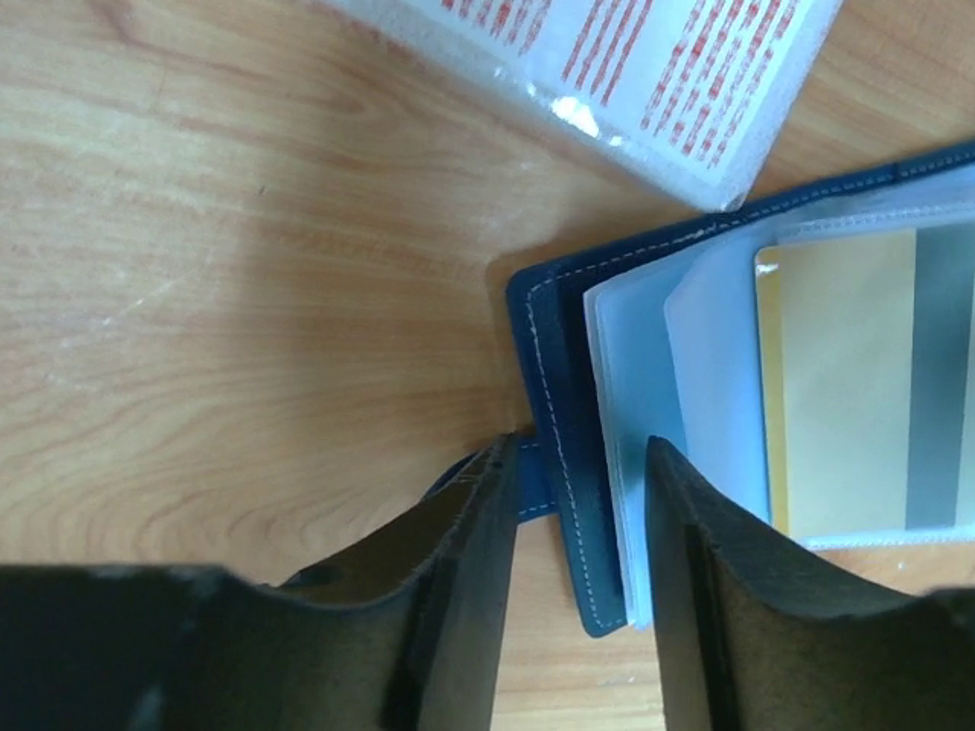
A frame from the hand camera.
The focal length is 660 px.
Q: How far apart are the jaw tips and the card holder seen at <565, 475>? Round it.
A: 1 cm.
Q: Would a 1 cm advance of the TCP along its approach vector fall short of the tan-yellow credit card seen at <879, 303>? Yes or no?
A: Yes.
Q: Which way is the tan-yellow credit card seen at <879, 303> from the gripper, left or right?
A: Right.
